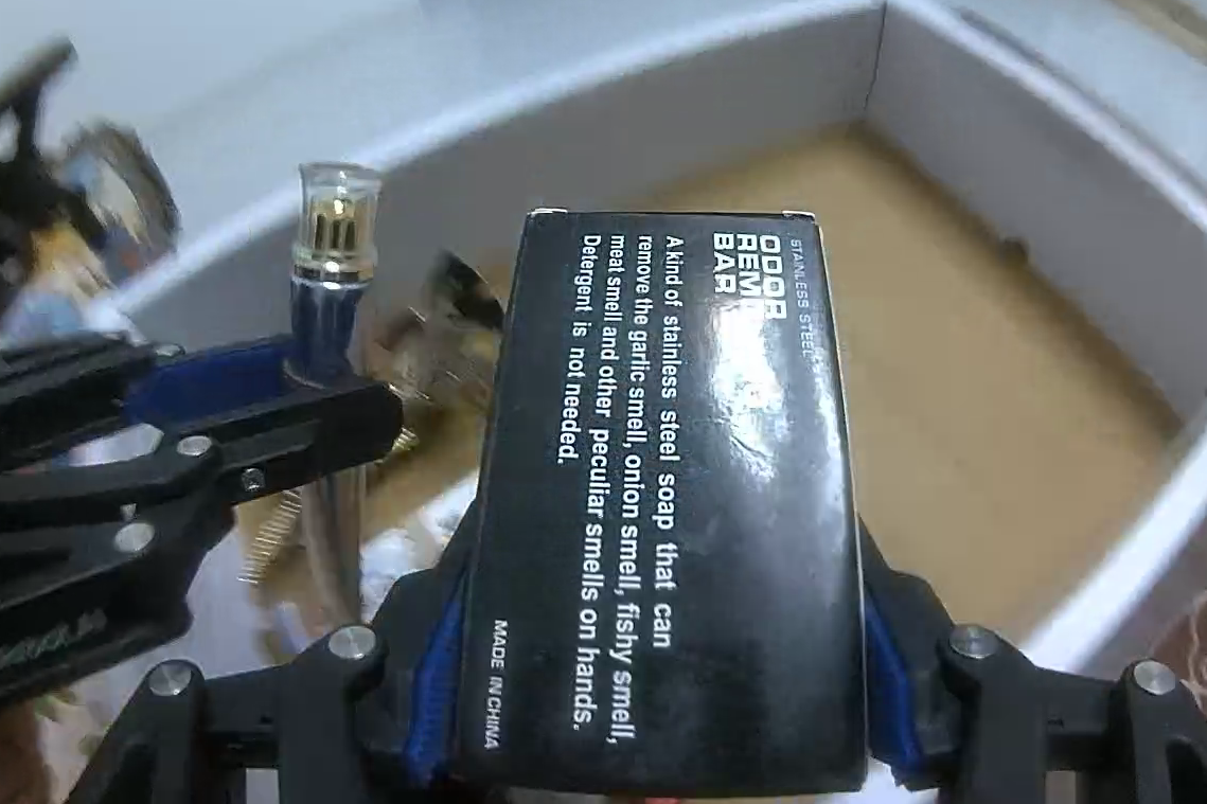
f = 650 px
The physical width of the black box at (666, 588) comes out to 0.060m.
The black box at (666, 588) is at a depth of 0.092m.
